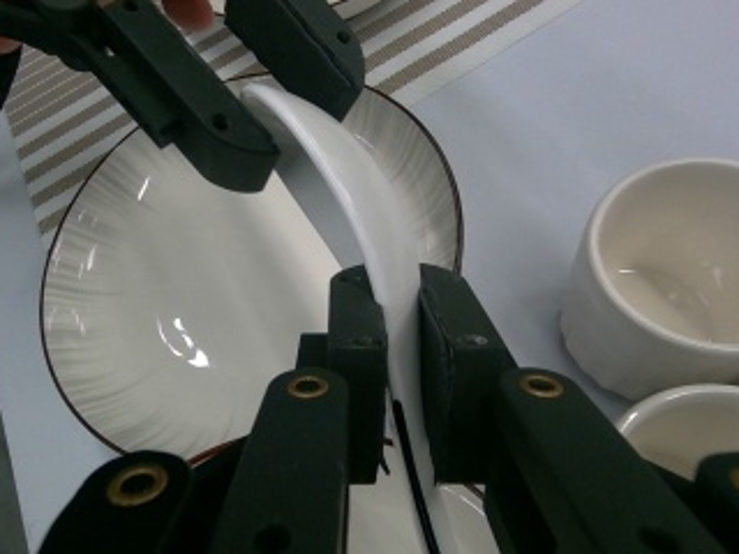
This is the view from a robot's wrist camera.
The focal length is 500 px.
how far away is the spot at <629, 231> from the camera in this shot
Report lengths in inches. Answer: 6.9 inches
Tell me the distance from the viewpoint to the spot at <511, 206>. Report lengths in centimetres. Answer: 23.2 centimetres
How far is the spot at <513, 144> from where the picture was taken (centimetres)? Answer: 24.6 centimetres
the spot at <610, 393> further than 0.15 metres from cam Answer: Yes
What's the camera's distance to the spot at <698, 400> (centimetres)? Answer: 12.6 centimetres
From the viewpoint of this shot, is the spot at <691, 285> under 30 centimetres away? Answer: Yes
